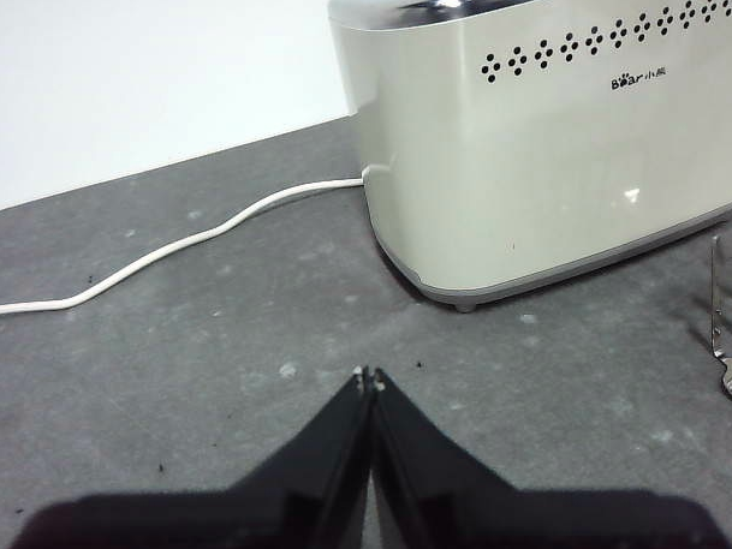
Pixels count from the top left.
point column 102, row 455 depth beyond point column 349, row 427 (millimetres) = 203
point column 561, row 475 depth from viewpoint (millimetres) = 236
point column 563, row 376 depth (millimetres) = 283
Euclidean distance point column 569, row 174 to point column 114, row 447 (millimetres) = 291
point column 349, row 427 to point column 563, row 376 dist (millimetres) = 213
